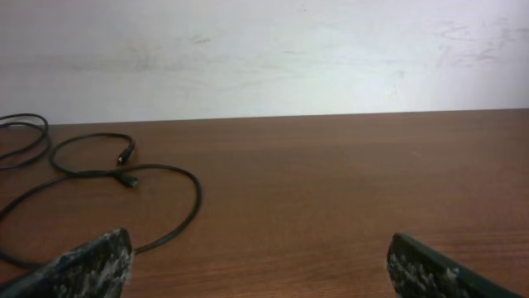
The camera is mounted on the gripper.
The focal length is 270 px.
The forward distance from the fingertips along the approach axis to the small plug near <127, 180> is 0.268 metres.
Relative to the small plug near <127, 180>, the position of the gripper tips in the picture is lower.
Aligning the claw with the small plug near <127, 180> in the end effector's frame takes 0.207 metres left and 0.147 metres down.
